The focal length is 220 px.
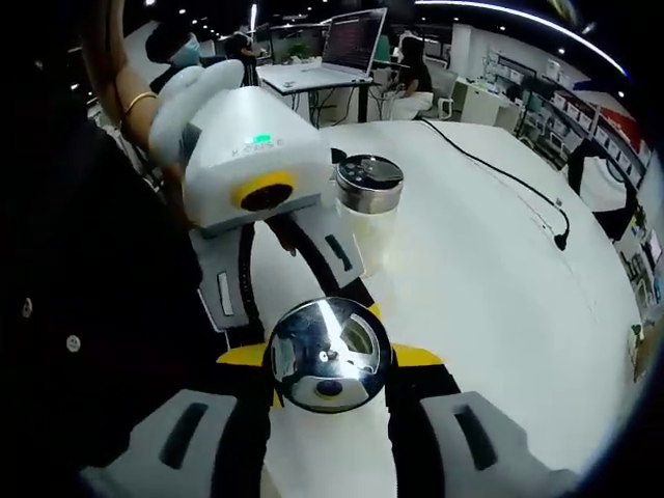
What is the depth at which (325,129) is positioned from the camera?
1.623 feet

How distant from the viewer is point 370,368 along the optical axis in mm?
89

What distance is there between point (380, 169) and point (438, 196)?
22.3 cm

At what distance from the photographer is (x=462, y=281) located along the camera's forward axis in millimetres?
232

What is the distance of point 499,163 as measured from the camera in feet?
1.424

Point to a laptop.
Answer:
(353, 44)

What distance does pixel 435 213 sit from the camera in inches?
11.95

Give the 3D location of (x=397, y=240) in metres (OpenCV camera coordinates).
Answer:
(0.089, -0.011, 0.273)

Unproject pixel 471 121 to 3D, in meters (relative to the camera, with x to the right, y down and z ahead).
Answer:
(2.137, -1.901, 2.348)

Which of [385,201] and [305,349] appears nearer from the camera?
[305,349]

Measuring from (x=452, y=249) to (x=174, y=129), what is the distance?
1.008 ft

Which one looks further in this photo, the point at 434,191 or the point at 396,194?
the point at 434,191

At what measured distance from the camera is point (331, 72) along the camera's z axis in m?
0.550

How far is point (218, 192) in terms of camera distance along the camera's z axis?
6.9cm

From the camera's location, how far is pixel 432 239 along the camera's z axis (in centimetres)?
27.4

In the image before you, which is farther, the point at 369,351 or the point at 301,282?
the point at 301,282

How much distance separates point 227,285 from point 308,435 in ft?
0.498

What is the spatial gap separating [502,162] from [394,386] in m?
0.673
